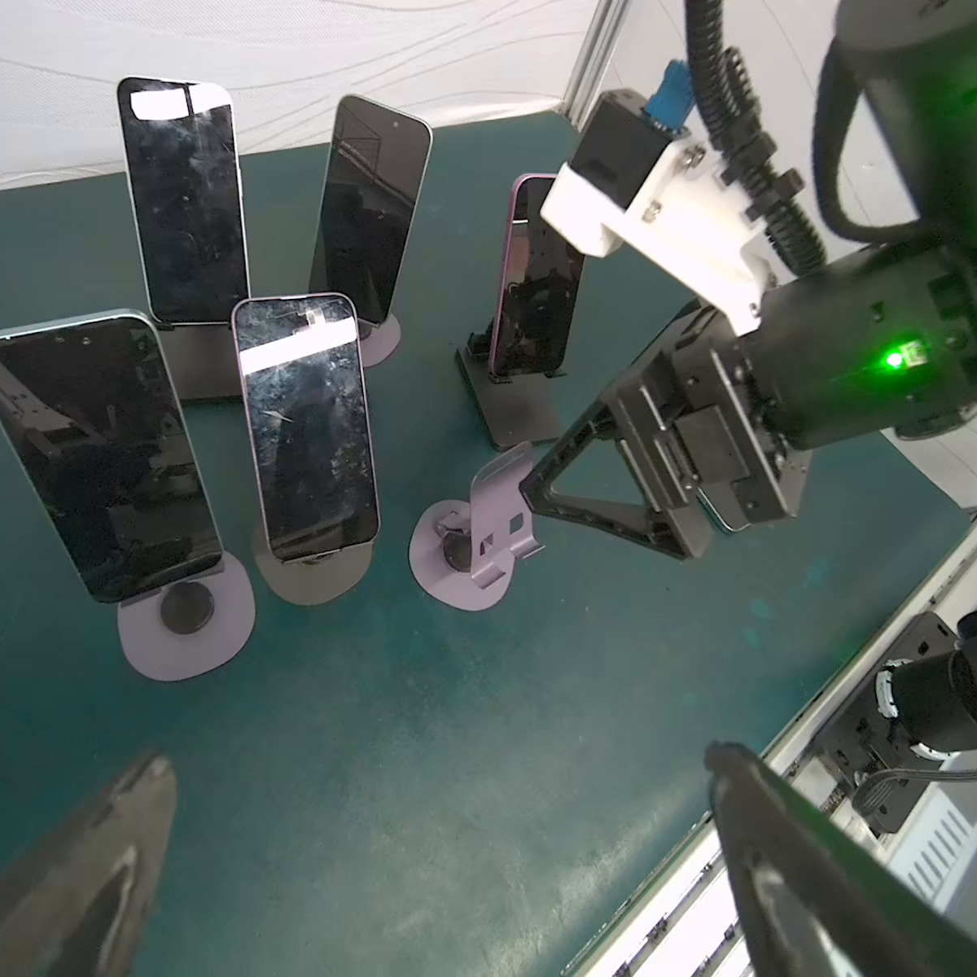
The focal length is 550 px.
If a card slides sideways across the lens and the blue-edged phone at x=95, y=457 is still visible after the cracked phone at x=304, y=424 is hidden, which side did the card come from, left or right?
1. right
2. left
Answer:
1
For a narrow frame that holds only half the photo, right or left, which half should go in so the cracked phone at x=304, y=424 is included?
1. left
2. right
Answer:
1
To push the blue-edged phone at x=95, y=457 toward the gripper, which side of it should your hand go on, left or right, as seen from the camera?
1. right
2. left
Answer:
2
